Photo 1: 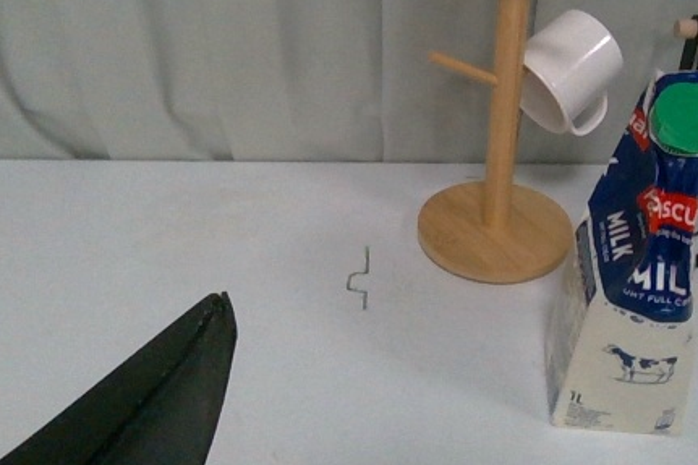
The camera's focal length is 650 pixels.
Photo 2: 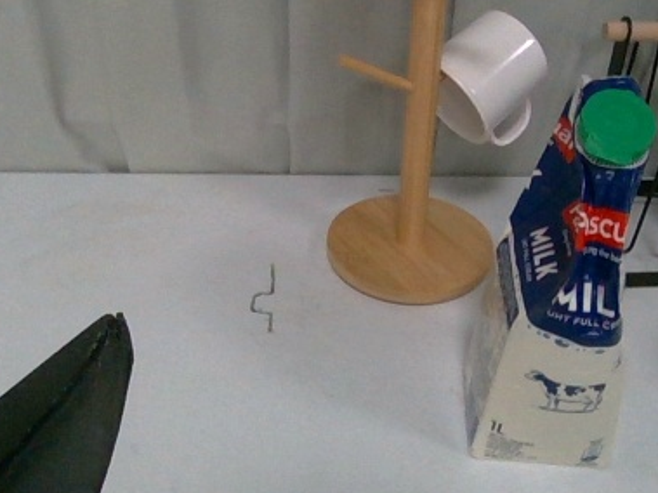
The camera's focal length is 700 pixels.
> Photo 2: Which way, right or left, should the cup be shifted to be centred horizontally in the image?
Left.
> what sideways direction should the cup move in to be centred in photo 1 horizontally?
Left.
